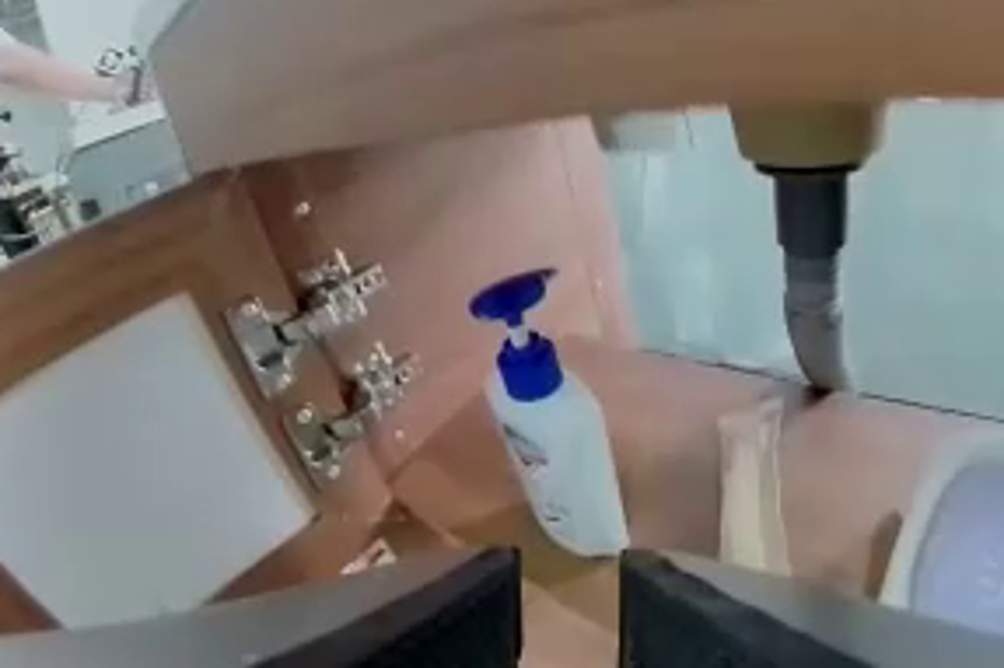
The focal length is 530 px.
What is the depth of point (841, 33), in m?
0.061
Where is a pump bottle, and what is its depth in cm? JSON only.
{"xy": [554, 431], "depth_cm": 25.2}
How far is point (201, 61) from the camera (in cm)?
18.4
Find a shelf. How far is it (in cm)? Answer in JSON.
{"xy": [655, 410], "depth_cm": 39.7}
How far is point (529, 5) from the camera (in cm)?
8.6
